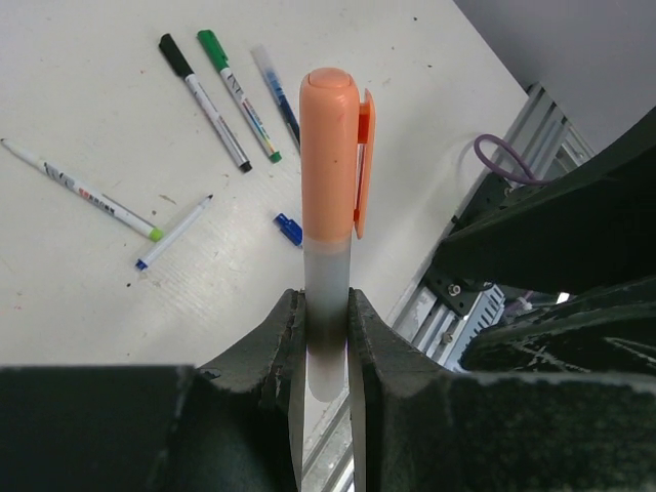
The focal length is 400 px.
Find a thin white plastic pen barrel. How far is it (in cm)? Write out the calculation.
Location: (145, 261)
Edges: (137, 268), (212, 196)
Apparent span = √((212 - 137)² + (268 - 196)²) = 104 px
Actual span ≈ 8.6 cm
Distance = focal length × actual span / apparent span = 400 × 8.6 / 104 = 33.1 cm
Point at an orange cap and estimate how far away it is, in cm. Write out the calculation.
Location: (335, 123)
Edges: (337, 69), (337, 241)
Apparent span = 241 - 69 = 172 px
Actual span ≈ 4.3 cm
Distance = focal length × actual span / apparent span = 400 × 4.3 / 172 = 10.0 cm
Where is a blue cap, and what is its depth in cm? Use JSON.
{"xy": [290, 228], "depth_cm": 37.7}
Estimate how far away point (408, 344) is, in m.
0.092
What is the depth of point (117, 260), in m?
0.317
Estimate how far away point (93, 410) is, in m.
0.032
